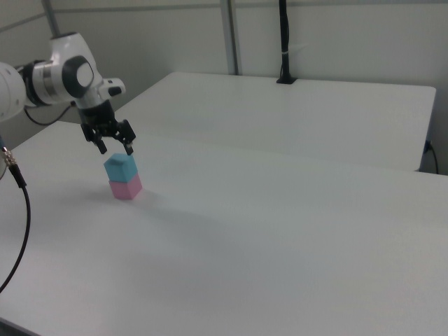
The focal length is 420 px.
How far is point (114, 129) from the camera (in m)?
1.13
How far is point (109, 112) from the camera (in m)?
1.10
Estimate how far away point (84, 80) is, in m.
0.97
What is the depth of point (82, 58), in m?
0.98
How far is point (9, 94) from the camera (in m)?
0.72
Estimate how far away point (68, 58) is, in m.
0.95
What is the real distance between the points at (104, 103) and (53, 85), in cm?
18.0
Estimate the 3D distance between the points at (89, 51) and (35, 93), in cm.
16.9
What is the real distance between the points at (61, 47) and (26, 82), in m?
0.11
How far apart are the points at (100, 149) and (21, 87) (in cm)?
46.0
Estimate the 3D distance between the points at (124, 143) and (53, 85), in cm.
26.2
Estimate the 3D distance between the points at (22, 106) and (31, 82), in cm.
20.2
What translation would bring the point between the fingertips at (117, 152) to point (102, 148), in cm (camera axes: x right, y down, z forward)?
-4.3, -1.4, 0.7
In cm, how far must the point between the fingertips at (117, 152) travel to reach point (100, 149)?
4.9
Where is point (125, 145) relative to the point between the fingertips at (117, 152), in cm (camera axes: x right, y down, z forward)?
3.4, -1.9, -4.6
